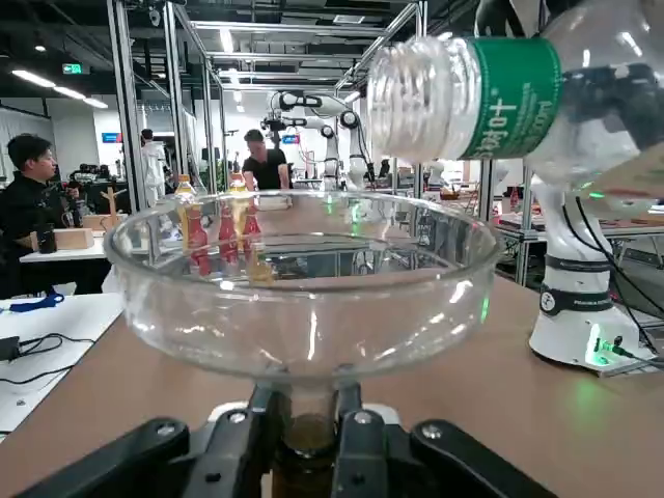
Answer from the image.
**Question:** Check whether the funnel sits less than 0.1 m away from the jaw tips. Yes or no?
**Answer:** Yes

